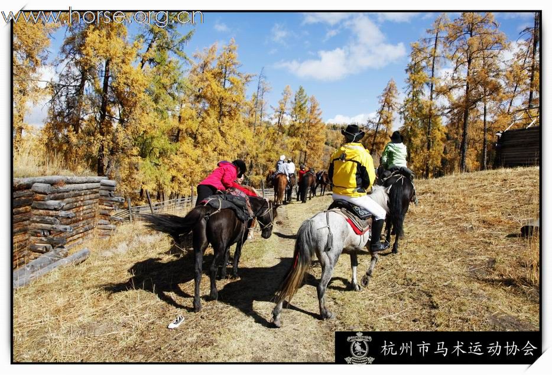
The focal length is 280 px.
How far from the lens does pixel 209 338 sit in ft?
12.8

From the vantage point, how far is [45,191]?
7141 mm

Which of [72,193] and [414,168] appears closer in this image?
[72,193]

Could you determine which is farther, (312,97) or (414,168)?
(312,97)

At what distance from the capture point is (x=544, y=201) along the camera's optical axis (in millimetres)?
3844

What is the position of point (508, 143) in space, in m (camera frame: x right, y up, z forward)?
(12.69, 2.40, 15.22)

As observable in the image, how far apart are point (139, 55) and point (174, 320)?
15713mm

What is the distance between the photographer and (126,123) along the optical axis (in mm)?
14070

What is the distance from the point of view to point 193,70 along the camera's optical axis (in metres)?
20.6

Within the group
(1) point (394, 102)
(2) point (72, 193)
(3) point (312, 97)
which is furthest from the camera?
(3) point (312, 97)

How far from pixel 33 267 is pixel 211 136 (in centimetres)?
1410

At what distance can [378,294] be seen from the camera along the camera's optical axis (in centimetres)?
494

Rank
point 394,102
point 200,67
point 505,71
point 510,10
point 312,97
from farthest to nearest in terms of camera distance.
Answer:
point 312,97, point 394,102, point 200,67, point 505,71, point 510,10

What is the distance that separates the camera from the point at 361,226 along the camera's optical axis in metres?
4.54

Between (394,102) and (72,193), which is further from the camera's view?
(394,102)

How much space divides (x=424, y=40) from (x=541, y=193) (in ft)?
67.0

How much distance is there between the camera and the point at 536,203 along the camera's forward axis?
25.3ft

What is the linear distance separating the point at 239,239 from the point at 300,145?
1099 inches

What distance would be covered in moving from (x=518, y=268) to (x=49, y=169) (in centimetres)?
1211

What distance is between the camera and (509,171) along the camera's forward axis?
1150 centimetres

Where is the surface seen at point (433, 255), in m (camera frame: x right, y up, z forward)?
(3.49, -1.50, 6.18)

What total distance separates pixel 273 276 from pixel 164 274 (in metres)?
2.59

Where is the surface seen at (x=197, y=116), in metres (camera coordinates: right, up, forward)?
(-5.86, 5.29, 20.88)
